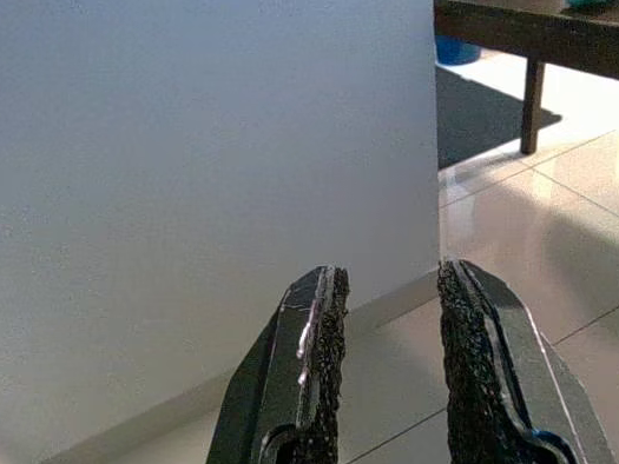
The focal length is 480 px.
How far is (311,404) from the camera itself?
0.243 ft

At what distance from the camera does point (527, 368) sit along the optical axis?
7.2cm

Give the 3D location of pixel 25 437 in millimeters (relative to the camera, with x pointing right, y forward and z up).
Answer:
(-493, 863, -358)

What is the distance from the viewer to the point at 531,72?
4.200ft

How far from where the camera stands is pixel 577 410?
68mm

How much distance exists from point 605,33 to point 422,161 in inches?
15.20

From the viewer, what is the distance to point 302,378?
7.4cm

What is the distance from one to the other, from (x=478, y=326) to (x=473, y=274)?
19 millimetres

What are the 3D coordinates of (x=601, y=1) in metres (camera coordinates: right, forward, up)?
(0.400, 0.623, 0.316)

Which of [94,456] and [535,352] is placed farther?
[94,456]

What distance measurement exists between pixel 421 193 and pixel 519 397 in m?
0.905

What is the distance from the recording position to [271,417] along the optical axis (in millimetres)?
68

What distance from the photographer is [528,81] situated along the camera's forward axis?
1301mm

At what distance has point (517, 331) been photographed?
0.257 feet

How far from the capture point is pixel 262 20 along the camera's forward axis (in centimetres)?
66.0

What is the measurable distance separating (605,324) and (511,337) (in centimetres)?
107.3

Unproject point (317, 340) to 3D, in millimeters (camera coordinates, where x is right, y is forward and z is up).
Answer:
(1, 83, -19)

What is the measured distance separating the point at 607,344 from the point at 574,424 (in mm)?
1051

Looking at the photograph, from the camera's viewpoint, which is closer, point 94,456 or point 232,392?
point 232,392

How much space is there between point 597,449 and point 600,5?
0.748 metres
